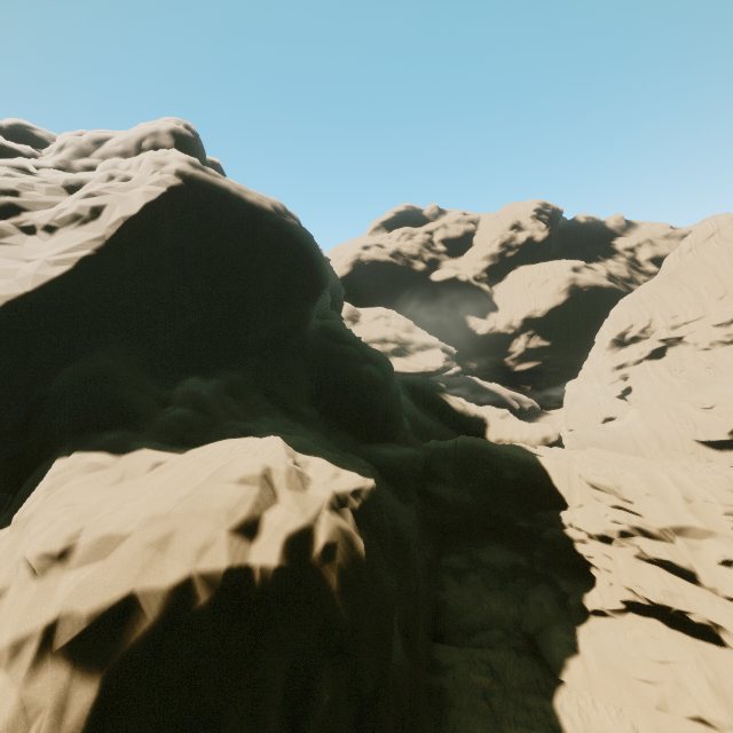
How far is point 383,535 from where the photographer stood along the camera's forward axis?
10766 millimetres

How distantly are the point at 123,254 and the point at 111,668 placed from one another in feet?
50.8

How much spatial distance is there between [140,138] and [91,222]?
16393 mm

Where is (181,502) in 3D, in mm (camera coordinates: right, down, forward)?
(-4254, 3122, 8430)

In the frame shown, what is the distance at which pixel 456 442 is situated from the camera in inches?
869

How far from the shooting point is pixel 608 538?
12.8 metres

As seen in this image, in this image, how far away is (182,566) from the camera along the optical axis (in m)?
7.20

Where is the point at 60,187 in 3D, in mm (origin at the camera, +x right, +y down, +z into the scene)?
(-16745, -9797, 20031)

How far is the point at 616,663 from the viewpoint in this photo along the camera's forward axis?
387 inches

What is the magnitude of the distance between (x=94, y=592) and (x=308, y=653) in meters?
4.09

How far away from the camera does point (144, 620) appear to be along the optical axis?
259 inches

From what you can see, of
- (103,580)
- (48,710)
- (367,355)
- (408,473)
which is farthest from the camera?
(367,355)

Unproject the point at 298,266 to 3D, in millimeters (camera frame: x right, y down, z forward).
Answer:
(-4213, -6195, 22656)

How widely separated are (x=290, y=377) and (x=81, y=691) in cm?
1496

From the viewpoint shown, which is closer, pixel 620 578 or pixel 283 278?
pixel 620 578

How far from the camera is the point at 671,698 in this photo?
9.05m

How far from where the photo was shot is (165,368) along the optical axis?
53.6 feet

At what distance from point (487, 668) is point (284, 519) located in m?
7.87

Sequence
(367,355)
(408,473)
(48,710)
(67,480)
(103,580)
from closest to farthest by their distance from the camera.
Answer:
(48,710), (103,580), (67,480), (408,473), (367,355)

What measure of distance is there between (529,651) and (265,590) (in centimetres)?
888

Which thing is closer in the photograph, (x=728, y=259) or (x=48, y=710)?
(x=48, y=710)

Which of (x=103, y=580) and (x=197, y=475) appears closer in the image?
(x=103, y=580)

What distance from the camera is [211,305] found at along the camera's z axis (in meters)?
18.4
